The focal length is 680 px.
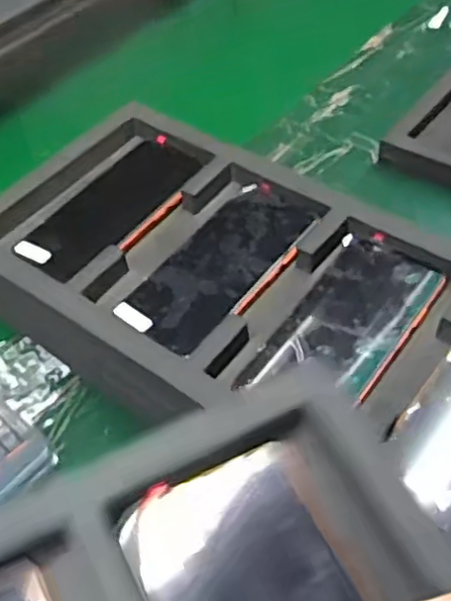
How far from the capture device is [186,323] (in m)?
0.482

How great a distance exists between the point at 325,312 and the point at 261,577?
0.239 m

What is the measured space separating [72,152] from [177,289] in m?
0.185

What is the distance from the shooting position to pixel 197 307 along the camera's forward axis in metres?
0.493

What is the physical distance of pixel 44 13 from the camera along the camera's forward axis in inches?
39.48

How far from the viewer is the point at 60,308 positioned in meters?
0.486

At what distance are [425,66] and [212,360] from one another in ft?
1.952

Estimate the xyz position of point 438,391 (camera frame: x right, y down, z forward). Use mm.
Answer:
(138, 59, 444)

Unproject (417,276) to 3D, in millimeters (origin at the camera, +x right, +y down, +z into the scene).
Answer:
(139, -17, 496)

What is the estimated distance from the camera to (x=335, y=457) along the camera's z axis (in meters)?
0.301

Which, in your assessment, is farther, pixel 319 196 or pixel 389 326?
pixel 319 196

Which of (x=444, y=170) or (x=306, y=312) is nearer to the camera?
(x=306, y=312)

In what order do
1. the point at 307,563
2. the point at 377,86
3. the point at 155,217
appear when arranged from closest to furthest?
the point at 307,563
the point at 155,217
the point at 377,86

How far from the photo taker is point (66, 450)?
519 millimetres

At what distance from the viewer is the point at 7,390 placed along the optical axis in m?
0.562

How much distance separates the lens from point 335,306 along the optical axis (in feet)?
1.585

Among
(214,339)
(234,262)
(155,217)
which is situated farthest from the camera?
(155,217)

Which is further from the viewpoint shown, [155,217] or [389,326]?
[155,217]

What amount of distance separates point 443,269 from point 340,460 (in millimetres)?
246

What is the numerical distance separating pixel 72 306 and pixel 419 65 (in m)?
0.589

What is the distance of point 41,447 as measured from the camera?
0.495m

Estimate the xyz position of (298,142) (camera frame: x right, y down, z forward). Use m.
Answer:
(0.080, -0.173, 0.747)
